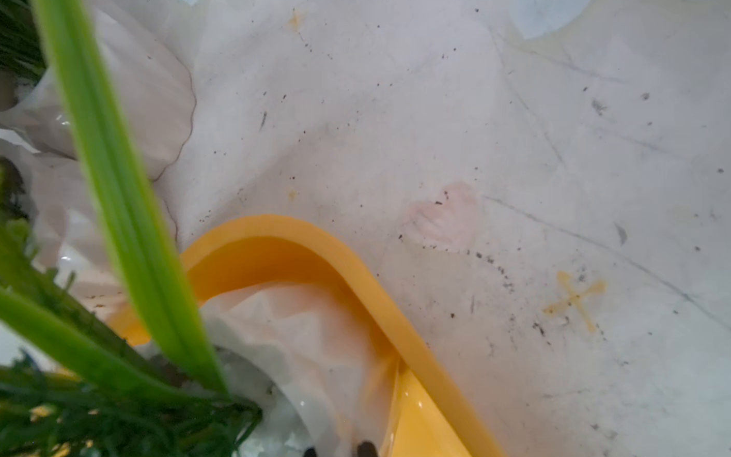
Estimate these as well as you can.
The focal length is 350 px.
Which is the more faraway one, the point at [493, 88] or the point at [157, 125]?
The point at [157, 125].
In terms of distance from the camera, does the point at [677, 222] exceed the point at [244, 86]? True or false?
False.
What is the distance between the camera and the point at [621, 440]? Report lengths in centimetres.
14.5 cm.
i need the depth for the point at [410, 280]
Report lengths in centimetres.
17.7 cm.
Could you work out the distance between the point at [244, 86] and the point at [677, 222]? Report lengths in centimetres.
23.1 cm.
Does the point at [591, 445] lie beyond 6.3 cm of the camera? True or false?
True.
Estimate the real-world distance between the point at [621, 440] and the point at [591, 445]. Report lengths in centimetres.
1.1 cm.
